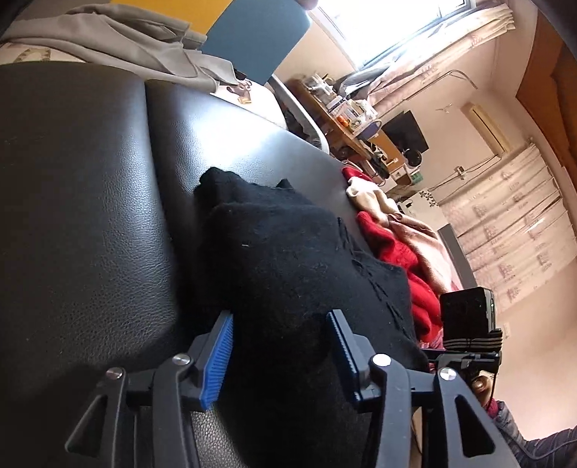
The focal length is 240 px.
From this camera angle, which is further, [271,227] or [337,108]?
[337,108]

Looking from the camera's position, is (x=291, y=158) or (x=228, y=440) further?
(x=291, y=158)

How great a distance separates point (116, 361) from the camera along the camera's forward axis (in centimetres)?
8.5

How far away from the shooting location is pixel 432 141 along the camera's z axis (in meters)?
2.621

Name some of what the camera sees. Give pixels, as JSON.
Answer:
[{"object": "blown-out window", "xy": [396, 20]}]

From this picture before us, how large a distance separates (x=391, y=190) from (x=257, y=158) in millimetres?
2788

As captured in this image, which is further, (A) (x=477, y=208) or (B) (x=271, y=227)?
(A) (x=477, y=208)

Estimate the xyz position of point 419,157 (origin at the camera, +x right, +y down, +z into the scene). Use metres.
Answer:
(1.567, -0.938, 2.400)

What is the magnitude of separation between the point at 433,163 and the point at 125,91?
340.9cm

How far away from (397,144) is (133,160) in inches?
110.95

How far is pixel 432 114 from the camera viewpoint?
2.227 metres

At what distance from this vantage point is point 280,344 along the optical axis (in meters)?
0.107

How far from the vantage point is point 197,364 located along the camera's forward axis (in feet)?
0.234

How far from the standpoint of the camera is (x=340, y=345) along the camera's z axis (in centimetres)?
9.1

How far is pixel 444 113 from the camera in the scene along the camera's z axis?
232.5 centimetres

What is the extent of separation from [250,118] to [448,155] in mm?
3244

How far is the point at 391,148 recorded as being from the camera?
2.119 metres

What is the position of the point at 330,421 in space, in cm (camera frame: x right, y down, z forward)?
(2.3, 9.5, 9.0)
